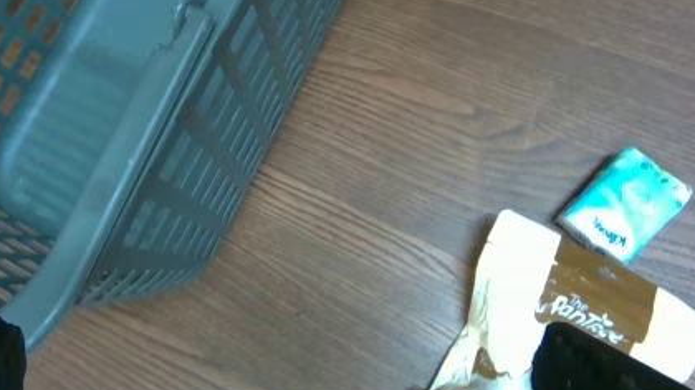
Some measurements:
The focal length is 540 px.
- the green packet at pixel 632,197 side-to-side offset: right by 25.5cm
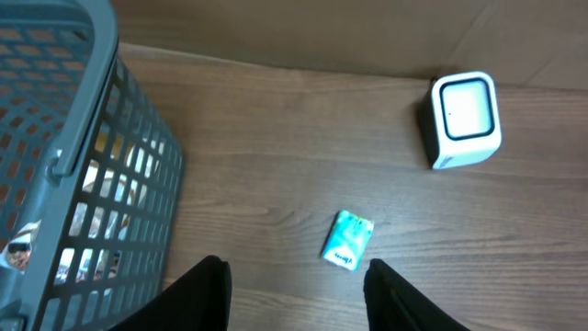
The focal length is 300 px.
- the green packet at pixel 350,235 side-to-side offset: right by 7.9cm
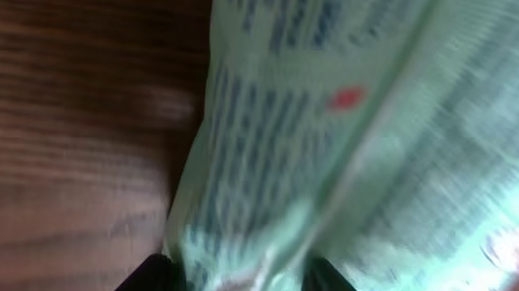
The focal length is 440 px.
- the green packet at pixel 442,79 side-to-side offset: right by 4.1cm
